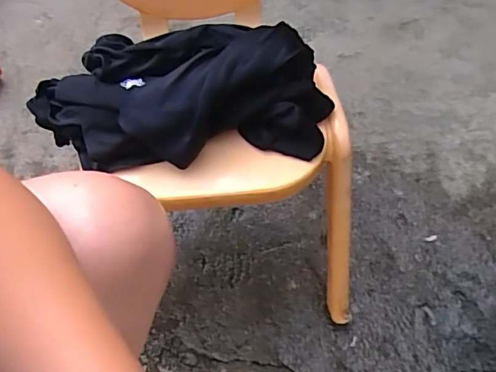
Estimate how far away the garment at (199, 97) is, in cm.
58.1
